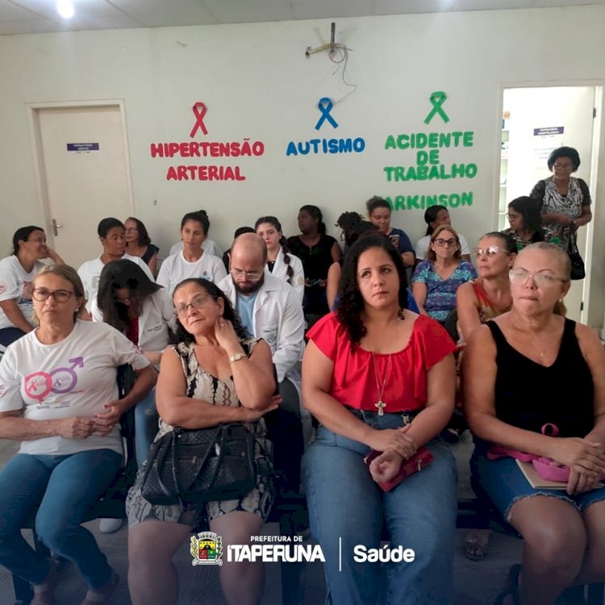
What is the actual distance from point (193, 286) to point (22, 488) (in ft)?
2.84

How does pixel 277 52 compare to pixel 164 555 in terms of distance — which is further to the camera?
pixel 277 52

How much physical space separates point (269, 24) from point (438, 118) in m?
1.74

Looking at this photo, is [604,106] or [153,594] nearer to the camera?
[153,594]

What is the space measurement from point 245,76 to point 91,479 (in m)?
4.01

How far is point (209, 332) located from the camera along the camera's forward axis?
6.02ft

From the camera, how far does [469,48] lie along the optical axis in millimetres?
4469

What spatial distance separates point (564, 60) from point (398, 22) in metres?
1.49

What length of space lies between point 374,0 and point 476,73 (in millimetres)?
1138

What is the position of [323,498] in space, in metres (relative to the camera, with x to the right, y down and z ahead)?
(0.06, 0.58, 1.48)

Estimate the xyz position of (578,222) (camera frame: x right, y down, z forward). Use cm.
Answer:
(240, -70, 437)

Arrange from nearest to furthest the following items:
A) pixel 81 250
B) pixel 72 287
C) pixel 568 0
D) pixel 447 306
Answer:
pixel 72 287, pixel 447 306, pixel 568 0, pixel 81 250

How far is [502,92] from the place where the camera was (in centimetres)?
452

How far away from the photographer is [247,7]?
4.18 meters

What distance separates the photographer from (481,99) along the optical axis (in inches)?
179

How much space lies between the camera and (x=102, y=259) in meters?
3.69

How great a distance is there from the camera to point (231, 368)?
1726 millimetres

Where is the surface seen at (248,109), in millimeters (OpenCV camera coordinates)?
(-511, -1813, 4715)

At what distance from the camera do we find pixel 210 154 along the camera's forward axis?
4.80 meters

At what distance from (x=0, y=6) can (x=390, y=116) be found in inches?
132

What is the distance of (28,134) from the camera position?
4930 millimetres

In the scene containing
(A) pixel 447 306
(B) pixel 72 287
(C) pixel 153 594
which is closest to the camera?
(C) pixel 153 594

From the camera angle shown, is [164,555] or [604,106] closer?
[164,555]
